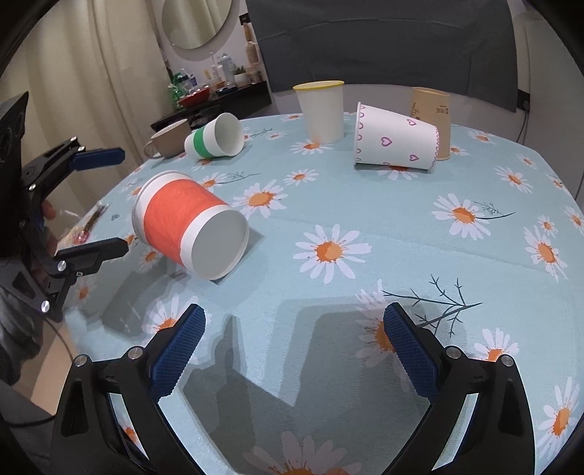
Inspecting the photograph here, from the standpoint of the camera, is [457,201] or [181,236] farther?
[457,201]

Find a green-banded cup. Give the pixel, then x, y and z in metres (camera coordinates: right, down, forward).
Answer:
(214,137), at (-0.115, -0.158, 0.294)

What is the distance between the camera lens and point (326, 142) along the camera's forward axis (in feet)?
0.985

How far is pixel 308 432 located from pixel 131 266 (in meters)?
0.228

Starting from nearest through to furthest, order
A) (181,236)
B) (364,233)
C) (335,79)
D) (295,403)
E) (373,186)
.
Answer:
(295,403) → (181,236) → (364,233) → (373,186) → (335,79)

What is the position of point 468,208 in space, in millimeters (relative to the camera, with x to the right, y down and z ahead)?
(166, -33, 162)

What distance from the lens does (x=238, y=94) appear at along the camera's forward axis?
0.791 m

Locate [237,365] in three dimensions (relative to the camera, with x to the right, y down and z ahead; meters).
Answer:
(-0.032, 0.071, 0.115)

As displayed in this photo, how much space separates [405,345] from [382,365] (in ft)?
0.087

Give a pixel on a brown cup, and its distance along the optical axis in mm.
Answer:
(430, 113), 193 mm

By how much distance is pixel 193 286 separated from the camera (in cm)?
16.4

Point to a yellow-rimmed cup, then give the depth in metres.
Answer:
(322, 110), 0.261 metres

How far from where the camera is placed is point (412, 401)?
0.265 feet

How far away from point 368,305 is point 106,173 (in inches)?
52.78

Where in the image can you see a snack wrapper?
[91,219]

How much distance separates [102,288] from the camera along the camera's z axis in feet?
0.608

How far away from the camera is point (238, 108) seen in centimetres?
81.9

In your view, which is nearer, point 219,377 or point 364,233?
point 219,377

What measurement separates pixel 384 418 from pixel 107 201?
599mm

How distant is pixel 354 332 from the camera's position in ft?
0.383

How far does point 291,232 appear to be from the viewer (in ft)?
0.605

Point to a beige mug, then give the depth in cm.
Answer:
(168, 140), 40.9 cm

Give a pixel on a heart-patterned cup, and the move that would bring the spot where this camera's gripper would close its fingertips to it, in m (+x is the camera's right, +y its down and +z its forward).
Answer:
(395, 140), offset (0.101, -0.138, 0.058)
